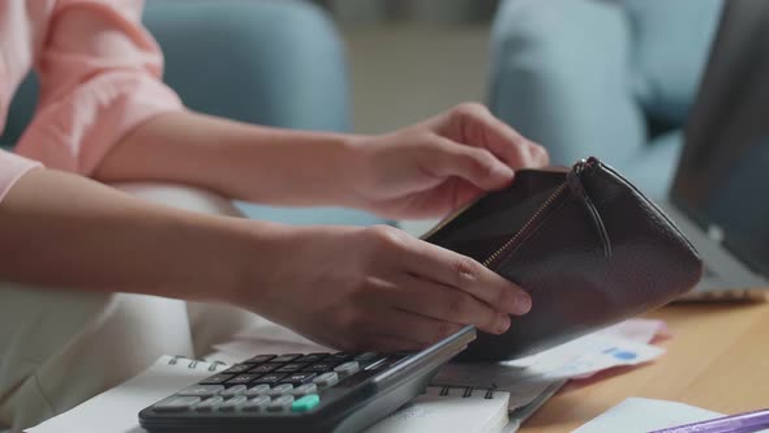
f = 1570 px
- Is the brown leather wallet nearer to the camera than the surface at 739,252, or the other way round?
- The brown leather wallet.
- what is distance of the surface at 42,316 to the camera
- ~1028 millimeters.
- the surface at 244,244 or the surface at 74,132 nearer to camera
- The surface at 244,244.
- I'm wondering how far the brown leather wallet seen at 571,254 is from the surface at 74,132.
- ~495 millimeters.
